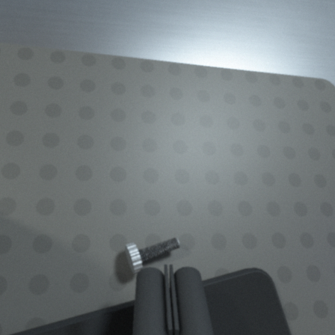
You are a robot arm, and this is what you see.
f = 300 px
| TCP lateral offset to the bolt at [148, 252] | 0.8 cm left |
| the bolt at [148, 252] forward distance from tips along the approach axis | 2.1 cm |
